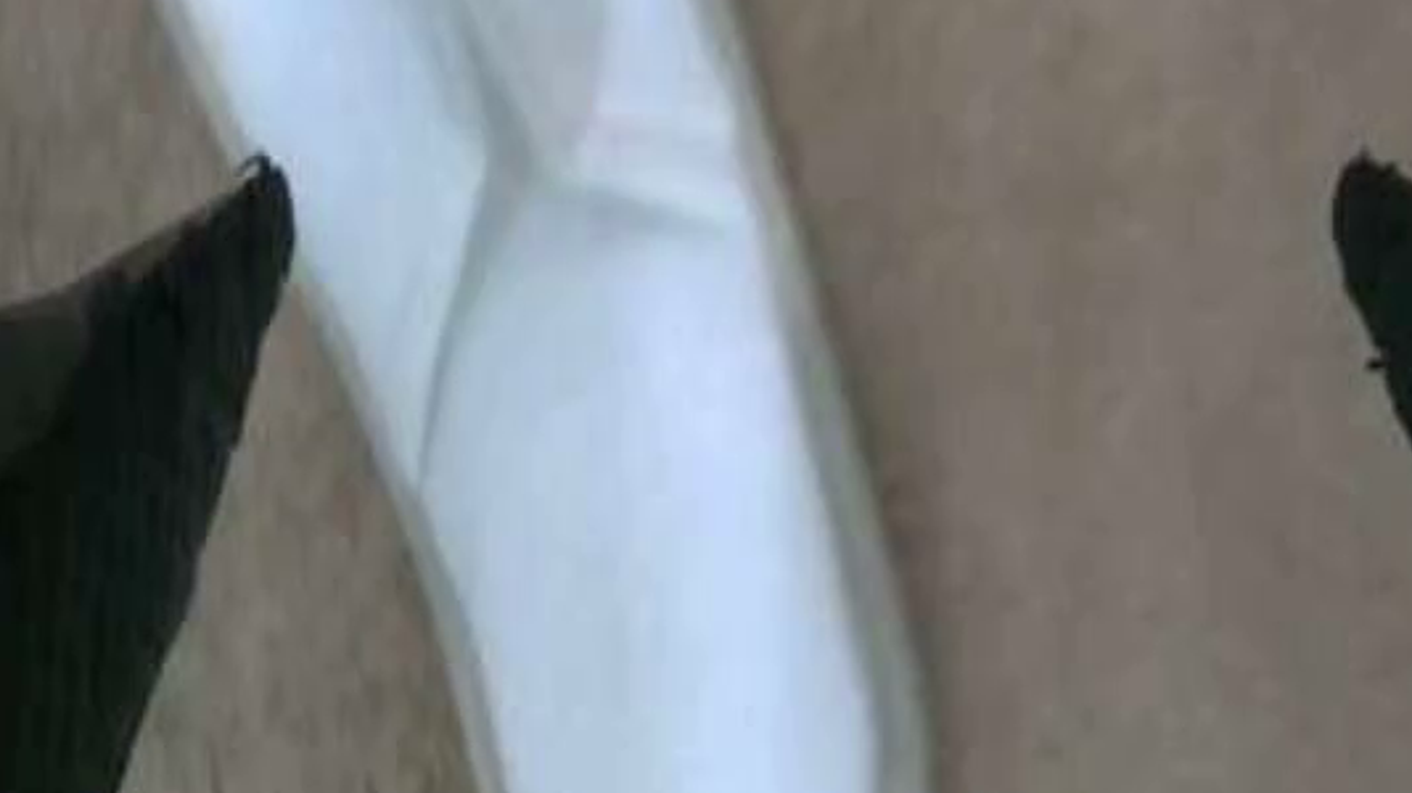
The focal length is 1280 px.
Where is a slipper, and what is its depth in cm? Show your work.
Position in the image: (556, 326)
Edge pixels: (326, 332), (775, 161)
Size in pixels = sqrt((775 - 326)^2 + (332 - 161)^2) = 480 px
True size: about 9.2 cm
Depth = focal length * true size / size in pixels = 1280 * 9.2 / 480 = 24.5 cm
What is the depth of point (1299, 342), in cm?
22.0
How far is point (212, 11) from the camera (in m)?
0.254
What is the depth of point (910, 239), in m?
0.235
